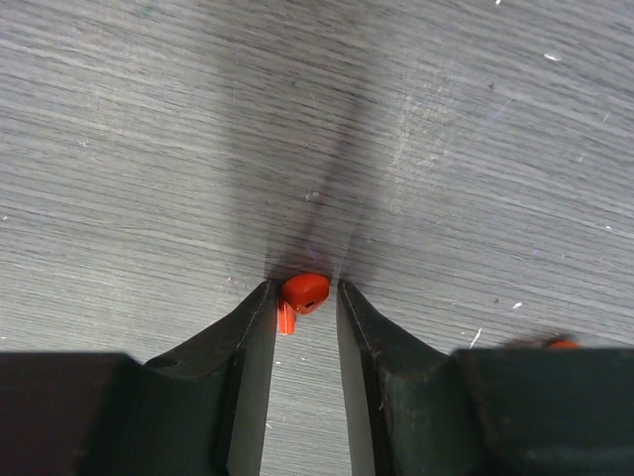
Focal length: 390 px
Any idea how far the surface at [16, 364] is from the surface at [336, 392]?
(1) 3 in
(2) 7 in
(3) 13 in
(4) 2 in
(2) 7 in
So how far away from us is the surface at [457, 97] in this picture?
(1) 3 in
(2) 2 in
(3) 1 in
(4) 4 in
(4) 4 in
Tell me the distance from the camera to the surface at [336, 392].
(1) 7 in
(2) 12 in
(1) 7 in
